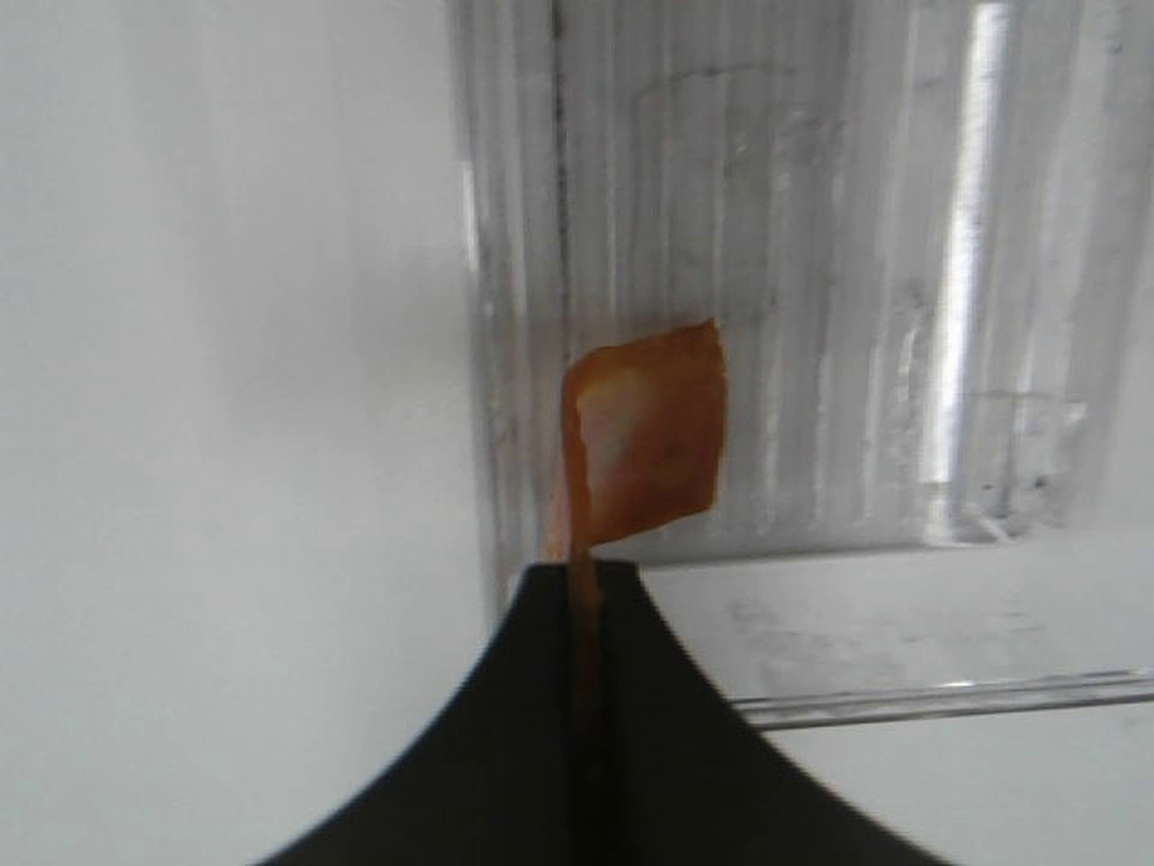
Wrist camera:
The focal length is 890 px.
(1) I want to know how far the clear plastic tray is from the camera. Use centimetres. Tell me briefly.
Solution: 18.6 centimeters or so.
